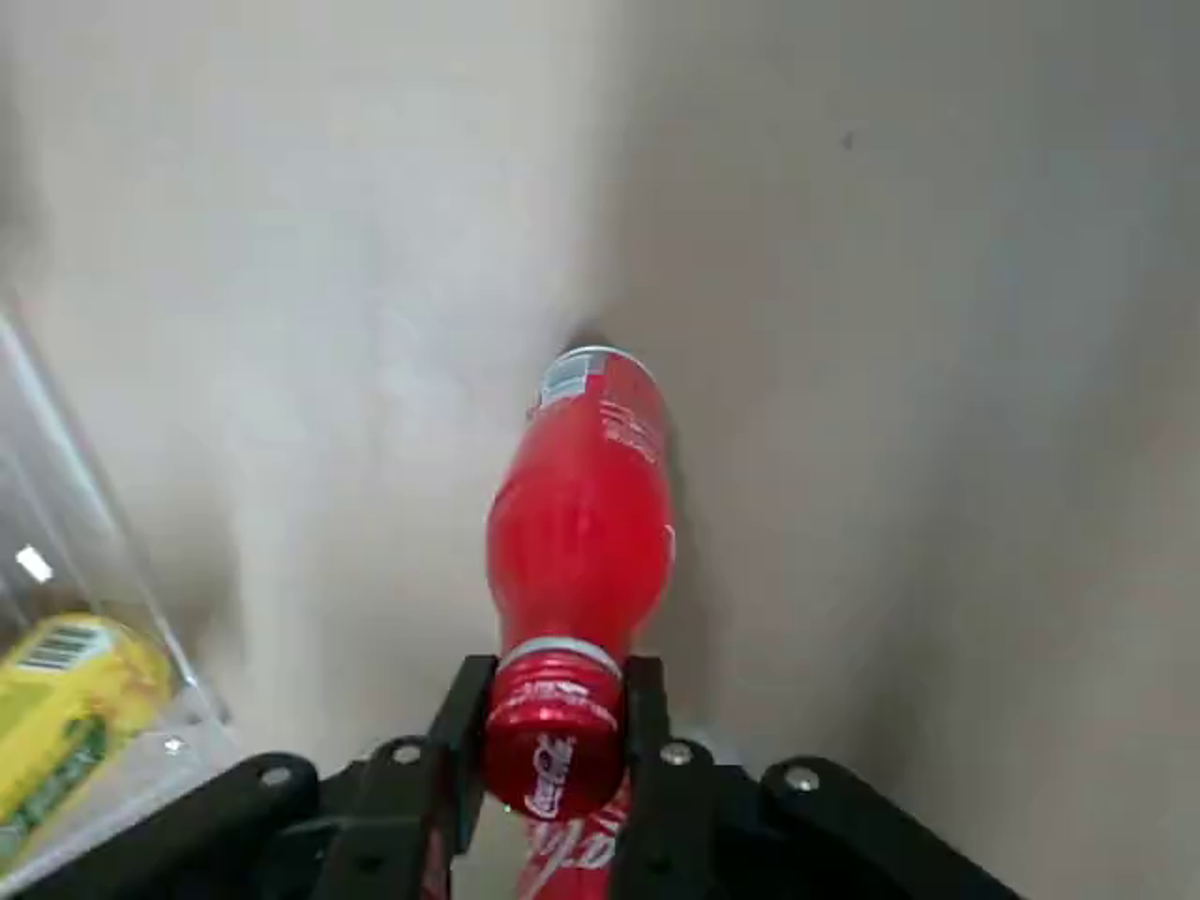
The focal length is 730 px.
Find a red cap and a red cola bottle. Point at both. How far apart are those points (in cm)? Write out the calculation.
Red cap: pixel (552, 741), depth: about 13.1 cm
Red cola bottle: pixel (582, 535), depth: about 17.7 cm
Gap in the image plane: about 3.3 cm
Depth gap = 17.7 - 13.1 = 4.6 cm
Distance = sqrt(gap in the image plane^2 + depth gap^2) = sqrt(3.3^2 + 4.6^2) = 5.7 cm
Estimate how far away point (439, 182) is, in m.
0.283
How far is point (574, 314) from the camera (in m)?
0.300
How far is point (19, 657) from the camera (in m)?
0.333
